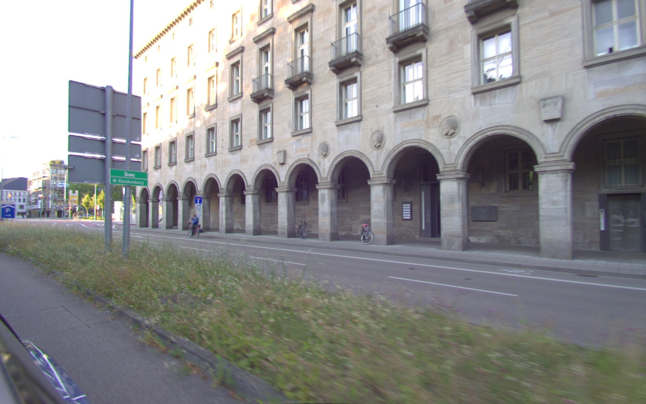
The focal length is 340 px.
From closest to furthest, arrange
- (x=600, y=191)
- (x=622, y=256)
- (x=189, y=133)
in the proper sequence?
(x=622, y=256), (x=600, y=191), (x=189, y=133)

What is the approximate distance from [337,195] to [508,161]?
8.82 metres

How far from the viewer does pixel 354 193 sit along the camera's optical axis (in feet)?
72.5

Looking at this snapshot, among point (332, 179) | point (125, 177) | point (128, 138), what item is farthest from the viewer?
point (332, 179)

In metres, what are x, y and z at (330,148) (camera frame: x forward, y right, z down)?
(18.95, 0.71, -2.89)

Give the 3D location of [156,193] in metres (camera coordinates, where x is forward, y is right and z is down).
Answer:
(36.52, -17.58, -0.81)

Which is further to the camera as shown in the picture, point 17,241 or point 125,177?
point 17,241

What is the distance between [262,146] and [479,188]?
13.9m

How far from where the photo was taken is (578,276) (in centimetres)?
898

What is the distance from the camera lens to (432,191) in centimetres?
1849

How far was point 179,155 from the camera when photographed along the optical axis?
3210 cm

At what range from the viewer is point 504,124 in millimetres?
12927

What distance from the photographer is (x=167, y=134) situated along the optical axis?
34043mm

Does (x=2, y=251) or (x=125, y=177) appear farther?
(x=2, y=251)

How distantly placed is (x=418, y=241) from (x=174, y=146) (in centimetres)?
2532

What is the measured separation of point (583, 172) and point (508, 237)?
3.96 m

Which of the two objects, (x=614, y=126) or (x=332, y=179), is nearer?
(x=614, y=126)

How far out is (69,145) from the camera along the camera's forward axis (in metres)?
9.68

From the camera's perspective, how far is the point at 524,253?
1289cm

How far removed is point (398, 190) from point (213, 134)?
17.0 metres

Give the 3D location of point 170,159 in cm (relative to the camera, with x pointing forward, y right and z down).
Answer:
(3353, -1477, -399)

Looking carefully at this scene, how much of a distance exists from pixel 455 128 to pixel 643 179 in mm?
7204

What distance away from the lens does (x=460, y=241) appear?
1400cm
